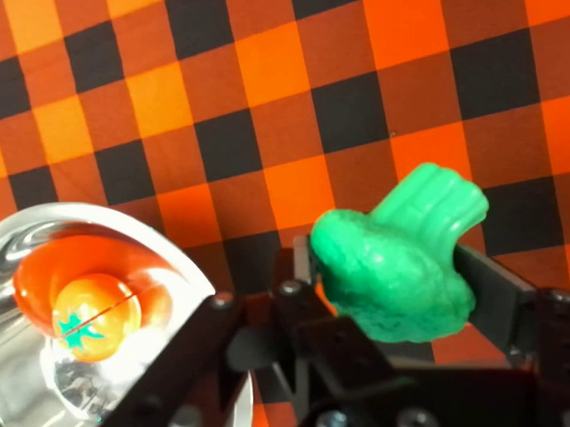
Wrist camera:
### Estimate depth: the broccoli toy seen at (392,273). In mm, please.
130

### From the camera's point of view, is the red-and-black checked cloth seen at (167,112) more than 390 mm away? Write 1 for yes and 0 for no.
0

### What distance separates pixel (212,153) from the camera? In mm, please.
288

### At what distance from the camera does pixel (47,50) appear? In mm, please.
309

